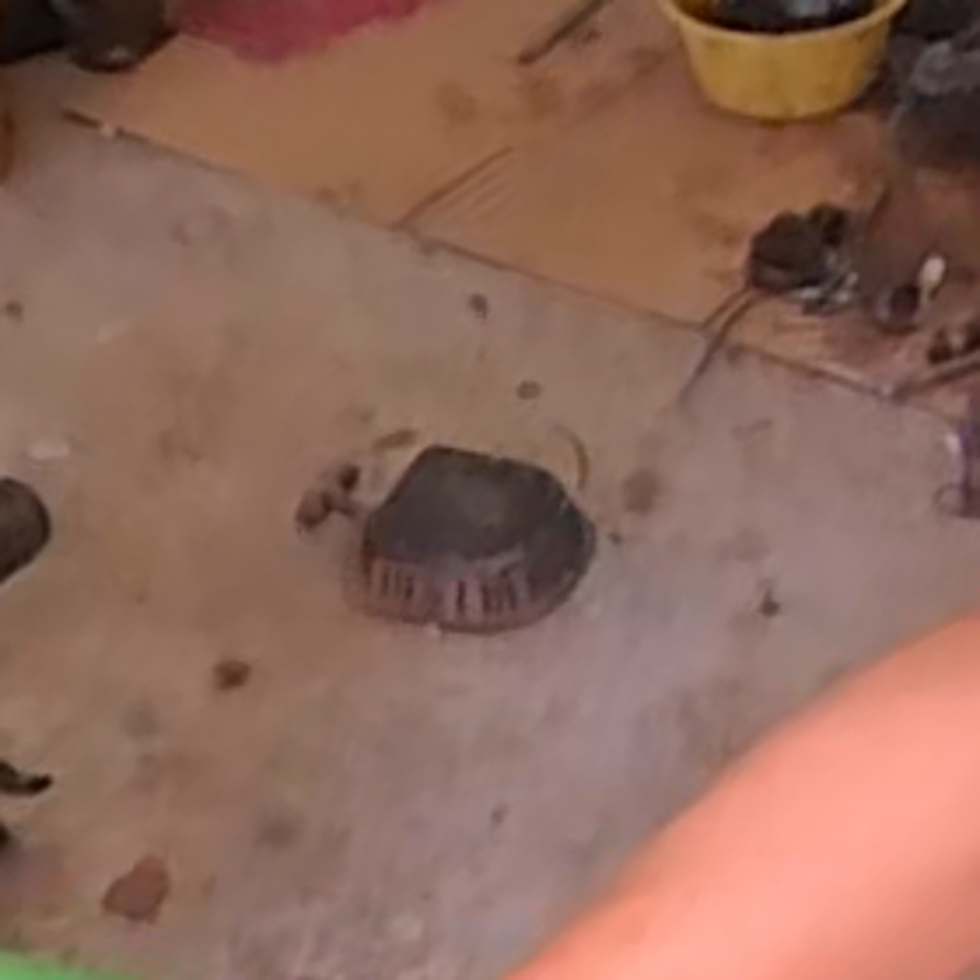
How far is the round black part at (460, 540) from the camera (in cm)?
146.0
